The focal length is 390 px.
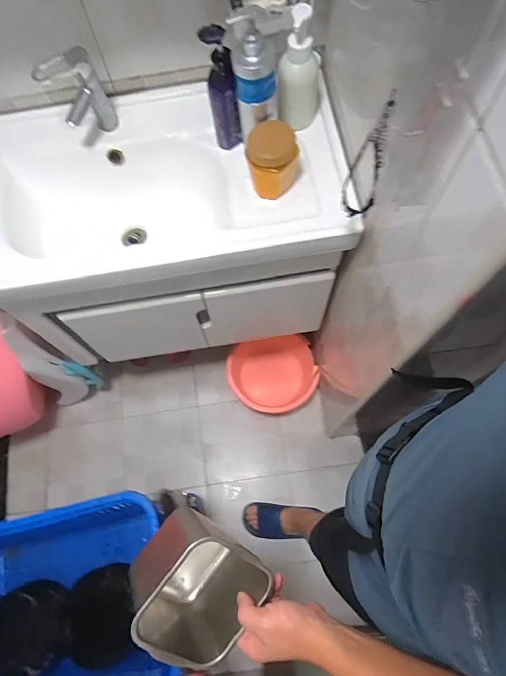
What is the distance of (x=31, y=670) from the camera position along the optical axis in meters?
0.908

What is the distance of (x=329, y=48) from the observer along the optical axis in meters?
0.924

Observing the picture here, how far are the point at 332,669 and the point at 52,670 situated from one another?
0.968 m

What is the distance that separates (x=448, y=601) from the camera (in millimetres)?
286

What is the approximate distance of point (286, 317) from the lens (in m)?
1.183

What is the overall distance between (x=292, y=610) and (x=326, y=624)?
0.040 m

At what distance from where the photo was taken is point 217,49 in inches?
28.69

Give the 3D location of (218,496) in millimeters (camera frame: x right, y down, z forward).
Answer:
(-126, 571, 1319)

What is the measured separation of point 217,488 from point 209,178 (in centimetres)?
99.2

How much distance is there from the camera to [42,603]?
3.140 ft

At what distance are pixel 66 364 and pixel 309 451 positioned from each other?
0.869 meters

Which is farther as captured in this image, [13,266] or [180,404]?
[180,404]

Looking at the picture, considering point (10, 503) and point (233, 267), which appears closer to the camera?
point (233, 267)

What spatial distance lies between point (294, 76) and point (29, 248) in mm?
687

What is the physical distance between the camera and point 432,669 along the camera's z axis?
1.253 ft

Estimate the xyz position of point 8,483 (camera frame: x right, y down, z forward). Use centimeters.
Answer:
(-90.9, 54.5, 135.1)

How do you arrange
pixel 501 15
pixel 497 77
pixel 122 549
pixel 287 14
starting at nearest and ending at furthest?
pixel 501 15
pixel 497 77
pixel 287 14
pixel 122 549

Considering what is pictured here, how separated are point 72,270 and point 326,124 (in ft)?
2.155

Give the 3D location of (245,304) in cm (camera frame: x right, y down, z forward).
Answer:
(-2.5, -8.4, 113.2)

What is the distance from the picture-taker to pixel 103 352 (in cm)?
113.4

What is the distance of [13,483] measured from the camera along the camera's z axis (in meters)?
1.346

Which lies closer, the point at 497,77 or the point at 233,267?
the point at 497,77

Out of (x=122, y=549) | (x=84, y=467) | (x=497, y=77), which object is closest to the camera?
(x=497, y=77)
